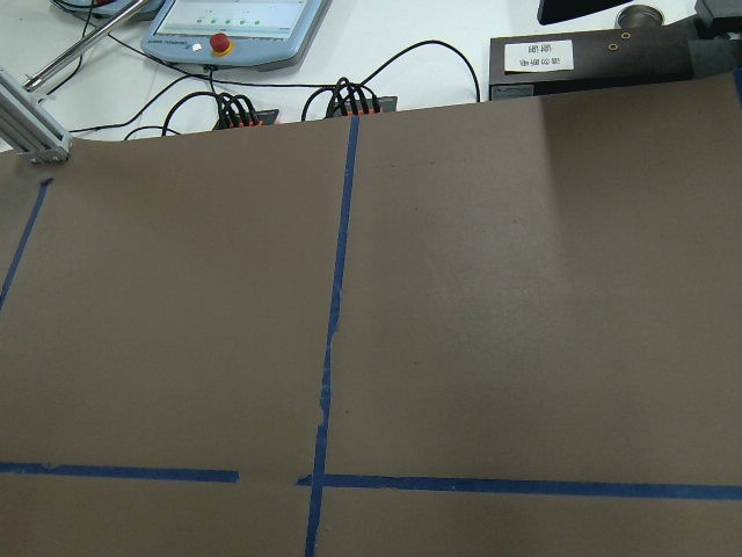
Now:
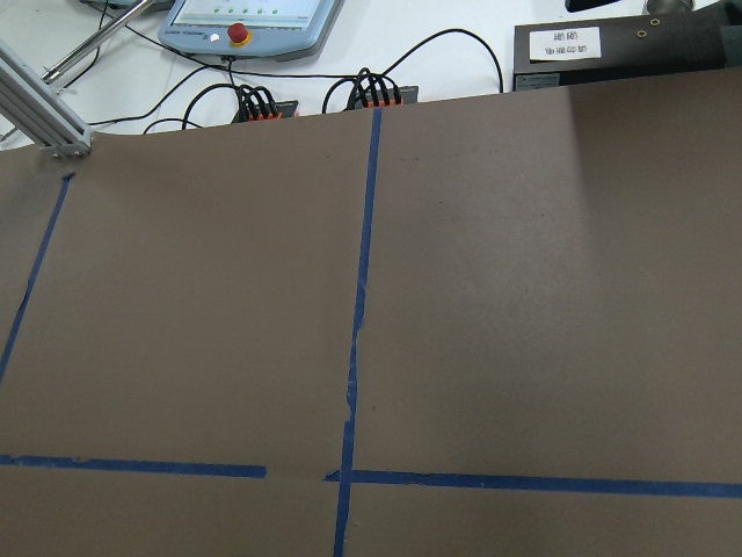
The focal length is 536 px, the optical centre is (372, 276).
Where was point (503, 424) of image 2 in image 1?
[475, 427]
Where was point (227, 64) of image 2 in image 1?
[209, 73]
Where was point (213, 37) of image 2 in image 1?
[196, 47]
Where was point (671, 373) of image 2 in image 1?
[639, 375]
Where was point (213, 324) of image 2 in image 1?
[188, 329]
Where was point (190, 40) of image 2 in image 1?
[173, 49]
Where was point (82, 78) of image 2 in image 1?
[65, 86]
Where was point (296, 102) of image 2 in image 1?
[276, 111]
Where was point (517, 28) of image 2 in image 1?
[493, 40]
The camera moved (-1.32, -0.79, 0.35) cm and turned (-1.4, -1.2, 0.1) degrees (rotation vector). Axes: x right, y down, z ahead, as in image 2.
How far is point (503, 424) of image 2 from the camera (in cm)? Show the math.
In image 1: (475, 427)
Lens distortion: small
Without the rotation = (475, 427) rotated by (1.4, 1.2, -0.1) degrees = (486, 413)
Shift in x = 486 - 503 = -17 px
Pixels from centre = 486 - 372 = 114 px
Depth = (focal length · move right - pixels from centre · move ahead) / shift = (536 · (-1.32) - 114 · 0.35) / (-17) = (-707.52 - 39.9) / (-17) = -747.42 / (-17) = 44.0 cm
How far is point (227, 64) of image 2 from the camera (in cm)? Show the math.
In image 1: (209, 73)
Lens distortion: small
Without the rotation = (209, 73) rotated by (1.4, 1.2, -0.1) degrees = (219, 59)
Shift in x = 219 - 227 = -8 px, too small to triangulate
Depth ≈ 86.2 cm
